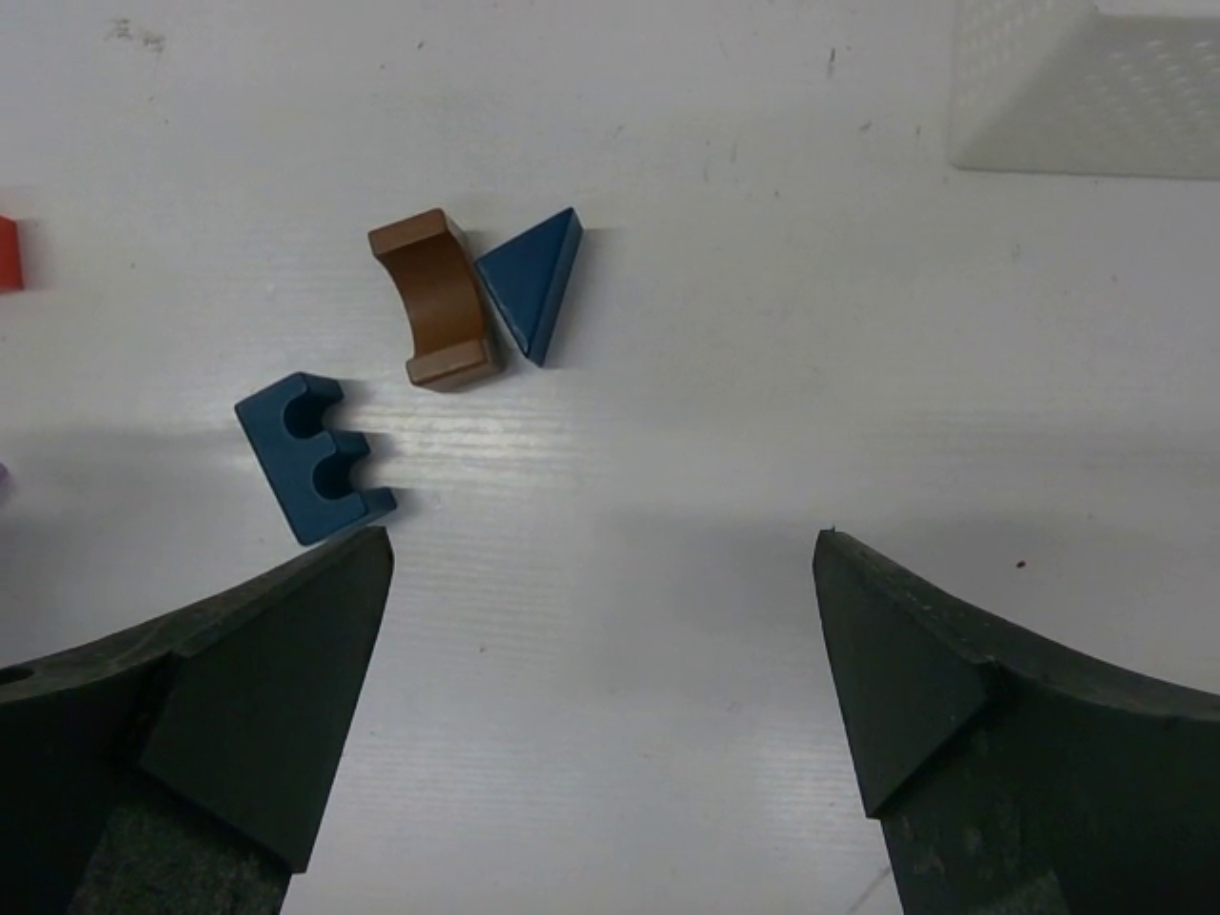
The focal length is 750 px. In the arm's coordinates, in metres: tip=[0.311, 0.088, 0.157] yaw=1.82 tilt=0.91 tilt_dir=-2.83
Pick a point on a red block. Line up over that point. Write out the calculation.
Red block: at (8, 252)
Going straight down, the gripper lands at: (646, 515)
Offset right in the image ≈ -0.261 m
Offset up in the image ≈ 0.107 m
Image right, in the arm's axes = (cos(yaw), sin(yaw)) = (cos(1.82), sin(1.82)) = (-0.247, 0.969)
Image up, in the arm's axes = (-sin(yaw), cos(yaw)) = (-0.969, -0.247)
Move = offset right · image right + offset up · image up = -0.261 · (-0.247, 0.969) + 0.107 · (-0.969, -0.247) = (-0.039, -0.279) m
New position = tip + move = (0.311, 0.088) + (-0.039, -0.279) = (0.272, -0.191) m
Length of the move = √((-0.039)² + (-0.279)²) = 0.282 m
Already lined up (within 0.02 m)? 0.282 ≥ 0.02, so no
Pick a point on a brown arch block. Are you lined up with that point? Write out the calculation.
Brown arch block: at (435, 300)
Going straight down, the gripper lands at: (646, 515)
Offset right in the image ≈ -0.079 m
Offset up in the image ≈ 0.082 m
Image right, in the arm's axes = (cos(yaw), sin(yaw)) = (cos(1.82), sin(1.82)) = (-0.247, 0.969)
Image up, in the arm's axes = (-sin(yaw), cos(yaw)) = (-0.969, -0.247)
Move = offset right · image right + offset up · image up = -0.079 · (-0.247, 0.969) + 0.082 · (-0.969, -0.247) = (-0.060, -0.097) m
New position = tip + move = (0.311, 0.088) + (-0.060, -0.097) = (0.251, -0.009) m
Length of the move = √((-0.060)² + (-0.097)²) = 0.114 m
Lined up (within 0.02 m)? 0.114 ≥ 0.02, so no
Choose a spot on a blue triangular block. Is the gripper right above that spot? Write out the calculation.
Blue triangular block: at (534, 281)
Going straight down, the gripper lands at: (646, 515)
Offset right in the image ≈ -0.037 m
Offset up in the image ≈ 0.084 m
Image right, in the arm's axes = (cos(yaw), sin(yaw)) = (cos(1.82), sin(1.82)) = (-0.247, 0.969)
Image up, in the arm's axes = (-sin(yaw), cos(yaw)) = (-0.969, -0.247)
Move = offset right · image right + offset up · image up = -0.037 · (-0.247, 0.969) + 0.084 · (-0.969, -0.247) = (-0.072, -0.057) m
New position = tip + move = (0.311, 0.088) + (-0.072, -0.057) = (0.239, 0.031) m
Length of the move = √((-0.072)² + (-0.057)²) = 0.092 m
Lined up (within 0.02 m)? 0.092 ≥ 0.02, so no
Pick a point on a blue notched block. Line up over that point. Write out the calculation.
Blue notched block: at (311, 458)
Going straight down, the gripper lands at: (646, 515)
Offset right in the image ≈ -0.119 m
Offset up in the image ≈ 0.021 m
Image right, in the arm's axes = (cos(yaw), sin(yaw)) = (cos(1.82), sin(1.82)) = (-0.247, 0.969)
Image up, in the arm's axes = (-sin(yaw), cos(yaw)) = (-0.969, -0.247)
Move = offset right · image right + offset up · image up = -0.119 · (-0.247, 0.969) + 0.021 · (-0.969, -0.247) = (0.009, -0.120) m
New position = tip + move = (0.311, 0.088) + (0.009, -0.120) = (0.320, -0.032) m
Length of the move = √(0.009² + (-0.120)²) = 0.120 m
Already lined up (within 0.02 m)? 0.120 ≥ 0.02, so no
